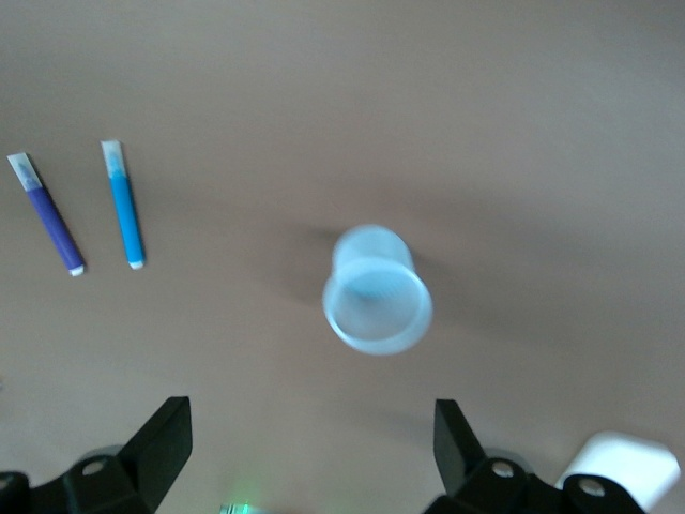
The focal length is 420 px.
- how far ahead of the gripper tips is the marker at <39, 197> along its axis
- about 264 millimeters
- What is the remaining forward travel for the fingers to reach the blue cup?
- about 281 millimeters
- Which way is the blue cup from the fingertips, left or right, and how far?
- right 48 millimeters
- My hand camera: how far up or down to the marker at <39, 197> from my aim?
- up 92 millimeters
